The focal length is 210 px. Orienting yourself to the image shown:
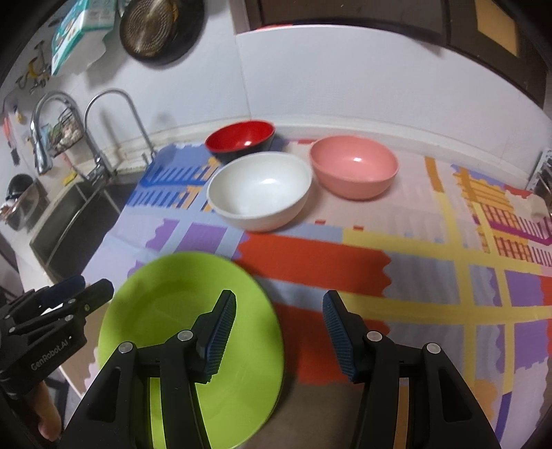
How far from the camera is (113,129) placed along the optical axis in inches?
17.68

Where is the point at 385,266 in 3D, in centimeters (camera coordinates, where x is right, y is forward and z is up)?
(11.7, 21.3, -3.2)

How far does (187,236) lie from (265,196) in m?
0.122

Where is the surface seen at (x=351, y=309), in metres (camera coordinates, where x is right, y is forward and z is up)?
(0.070, 0.190, -0.069)

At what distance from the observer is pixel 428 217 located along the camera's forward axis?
246mm

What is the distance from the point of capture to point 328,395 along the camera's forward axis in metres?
0.142

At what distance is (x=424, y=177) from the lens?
29.6cm

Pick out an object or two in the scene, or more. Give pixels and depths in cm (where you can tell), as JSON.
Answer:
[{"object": "bright patchwork foam mat", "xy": [431, 276], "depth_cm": 19.5}, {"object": "pale pink bowl", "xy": [353, 168], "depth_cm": 30.0}, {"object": "dark round pan", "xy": [157, 29]}, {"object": "white tiled wall", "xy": [345, 90], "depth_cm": 29.6}, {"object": "plain white bowl", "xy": [259, 190], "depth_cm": 29.2}]

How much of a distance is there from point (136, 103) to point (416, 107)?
63.9cm

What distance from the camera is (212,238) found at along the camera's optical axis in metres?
0.266

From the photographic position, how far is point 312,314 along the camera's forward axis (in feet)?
0.630

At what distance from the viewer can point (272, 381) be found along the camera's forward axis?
13.7cm

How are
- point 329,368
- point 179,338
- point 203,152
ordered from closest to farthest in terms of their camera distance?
point 179,338 < point 329,368 < point 203,152

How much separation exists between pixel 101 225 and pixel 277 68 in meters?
0.656

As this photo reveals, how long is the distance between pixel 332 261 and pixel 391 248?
76 mm

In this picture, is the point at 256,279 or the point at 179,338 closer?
the point at 179,338

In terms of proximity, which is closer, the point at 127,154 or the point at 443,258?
the point at 443,258

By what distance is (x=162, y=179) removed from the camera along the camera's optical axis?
0.386m
